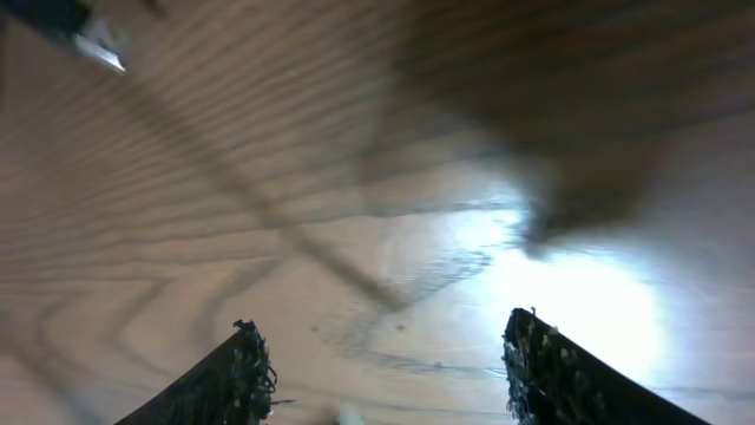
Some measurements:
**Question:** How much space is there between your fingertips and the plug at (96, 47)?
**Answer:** 15.5 centimeters

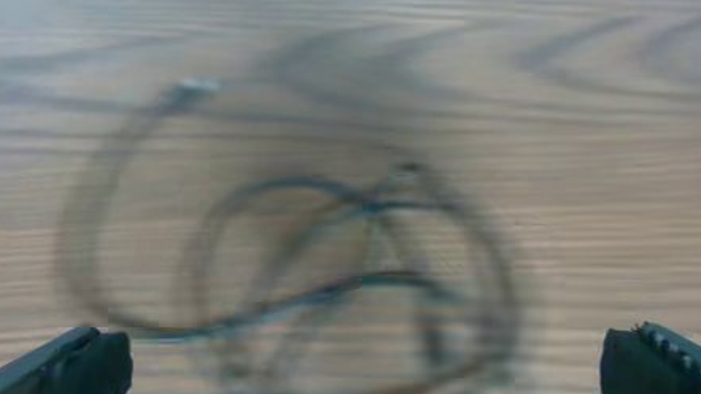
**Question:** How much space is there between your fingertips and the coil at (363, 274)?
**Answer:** 23.1 centimeters

